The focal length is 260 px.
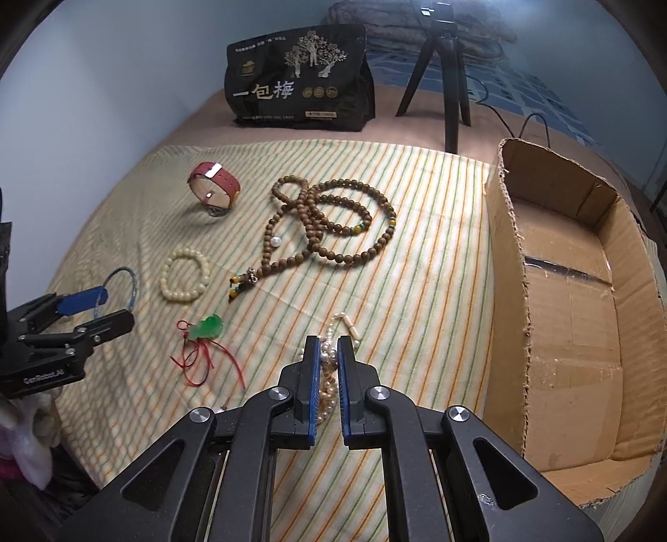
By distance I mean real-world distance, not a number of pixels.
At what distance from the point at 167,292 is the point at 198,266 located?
3.8 cm

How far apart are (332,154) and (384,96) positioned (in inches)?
9.24

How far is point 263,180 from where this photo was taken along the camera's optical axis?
259mm

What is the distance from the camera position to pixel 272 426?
0.067 metres

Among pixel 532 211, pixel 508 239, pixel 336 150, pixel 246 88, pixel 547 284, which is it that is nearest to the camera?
pixel 508 239

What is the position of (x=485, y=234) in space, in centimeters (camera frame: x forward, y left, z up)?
(18.5, -13.3, 3.5)

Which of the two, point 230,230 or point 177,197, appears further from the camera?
point 177,197

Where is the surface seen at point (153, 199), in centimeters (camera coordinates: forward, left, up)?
(28.2, 24.0, 10.7)

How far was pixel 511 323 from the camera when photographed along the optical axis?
0.345 ft

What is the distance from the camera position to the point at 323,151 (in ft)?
0.899

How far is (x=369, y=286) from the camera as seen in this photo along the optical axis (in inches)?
6.93

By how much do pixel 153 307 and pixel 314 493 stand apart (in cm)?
20.1

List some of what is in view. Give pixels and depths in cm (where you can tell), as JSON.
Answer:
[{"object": "pearl necklace", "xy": [327, 377]}, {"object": "cardboard box", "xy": [508, 292], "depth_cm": 11.7}]

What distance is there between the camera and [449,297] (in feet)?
0.533

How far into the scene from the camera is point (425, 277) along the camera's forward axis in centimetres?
17.4

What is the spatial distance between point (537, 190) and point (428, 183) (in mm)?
117

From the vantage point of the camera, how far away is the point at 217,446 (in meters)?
0.060

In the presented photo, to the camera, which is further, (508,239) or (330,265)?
(330,265)
